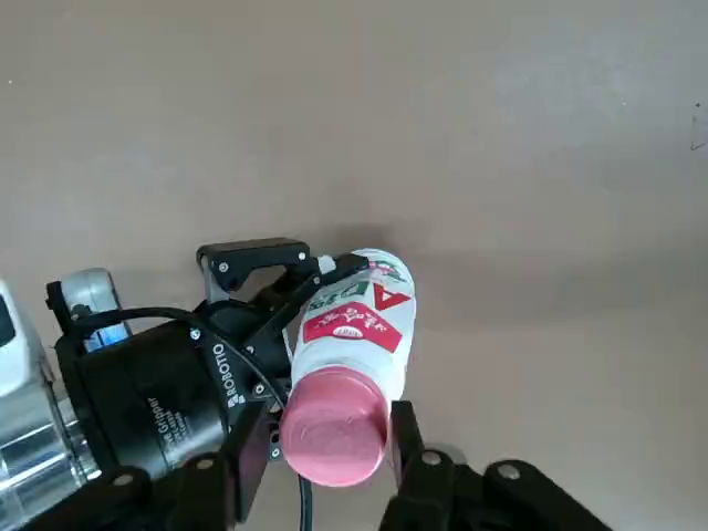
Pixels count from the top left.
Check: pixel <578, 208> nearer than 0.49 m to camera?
Yes
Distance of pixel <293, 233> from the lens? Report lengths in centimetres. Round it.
34 cm
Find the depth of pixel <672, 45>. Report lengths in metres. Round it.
0.29 m
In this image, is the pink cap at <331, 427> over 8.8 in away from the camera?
No
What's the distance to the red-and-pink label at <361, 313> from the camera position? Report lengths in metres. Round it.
0.20 m
